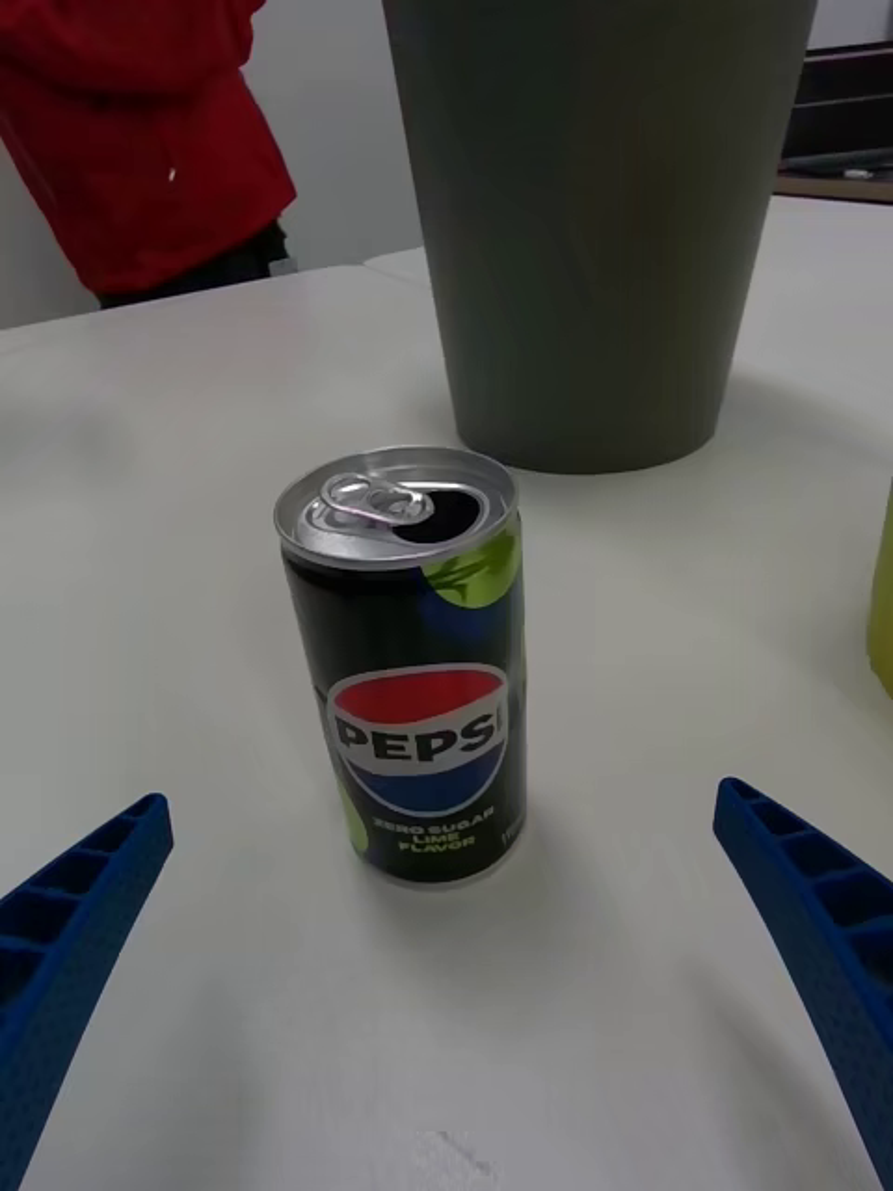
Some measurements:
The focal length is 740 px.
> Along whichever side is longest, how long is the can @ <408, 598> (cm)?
11.1 centimetres
